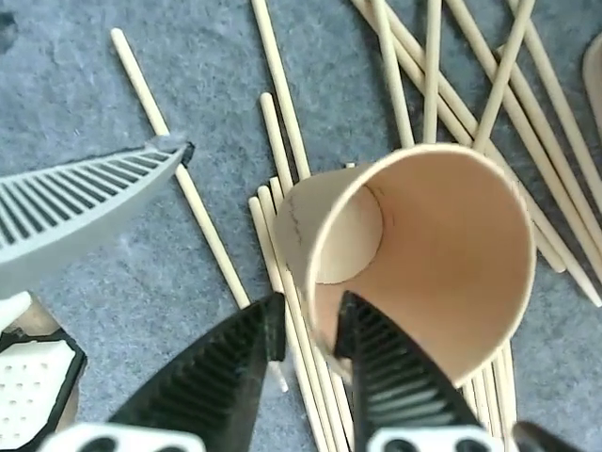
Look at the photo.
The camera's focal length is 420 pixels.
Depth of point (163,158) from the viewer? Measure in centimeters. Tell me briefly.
13.0 centimeters from the camera.
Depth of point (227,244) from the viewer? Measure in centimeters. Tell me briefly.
21.2 centimeters from the camera.
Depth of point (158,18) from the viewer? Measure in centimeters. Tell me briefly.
19.0 centimeters from the camera.
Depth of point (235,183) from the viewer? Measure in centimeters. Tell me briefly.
20.6 centimeters from the camera.
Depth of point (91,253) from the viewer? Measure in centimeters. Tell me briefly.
21.2 centimeters from the camera.
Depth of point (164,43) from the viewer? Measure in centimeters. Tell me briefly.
19.3 centimeters from the camera.
